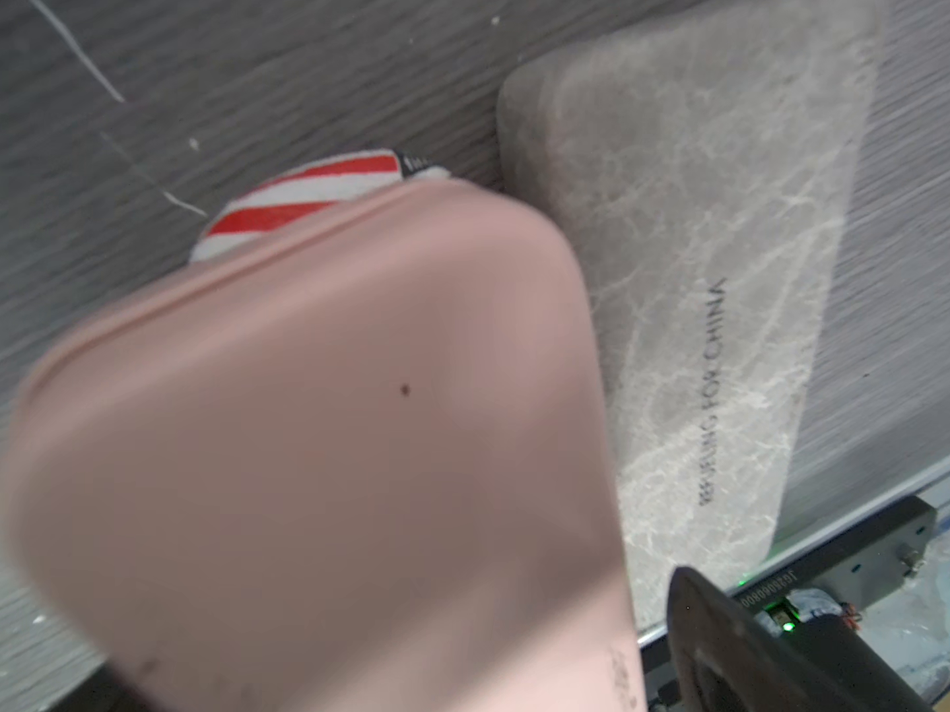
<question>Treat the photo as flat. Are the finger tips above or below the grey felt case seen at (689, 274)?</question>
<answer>below</answer>
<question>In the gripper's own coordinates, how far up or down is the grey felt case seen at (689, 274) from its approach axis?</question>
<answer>6.0 cm up</answer>
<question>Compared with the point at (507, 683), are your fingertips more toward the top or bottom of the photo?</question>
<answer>top</answer>
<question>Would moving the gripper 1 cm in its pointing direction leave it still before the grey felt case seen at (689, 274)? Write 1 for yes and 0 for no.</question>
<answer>1</answer>
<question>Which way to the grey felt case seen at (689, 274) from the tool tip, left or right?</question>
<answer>right</answer>
